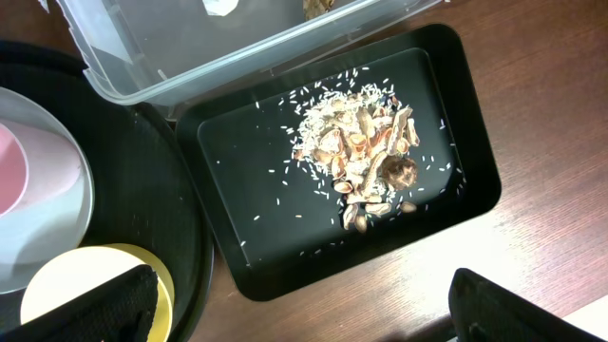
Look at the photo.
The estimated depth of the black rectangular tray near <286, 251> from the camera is 0.319m.
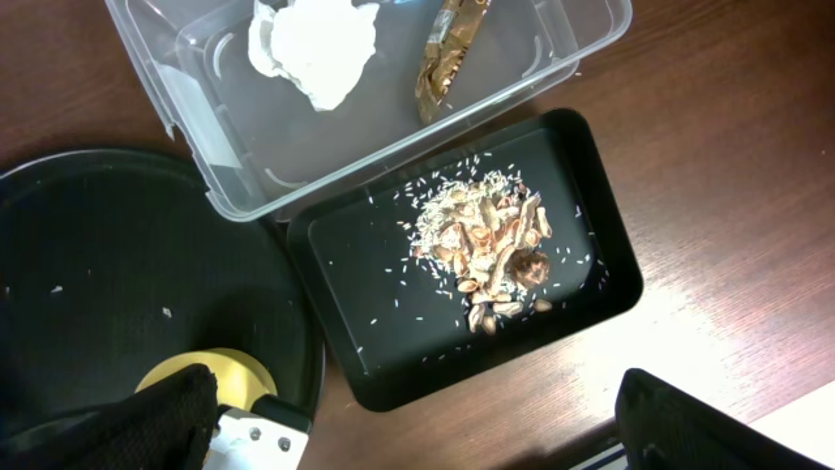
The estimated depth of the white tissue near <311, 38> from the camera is 0.313m.
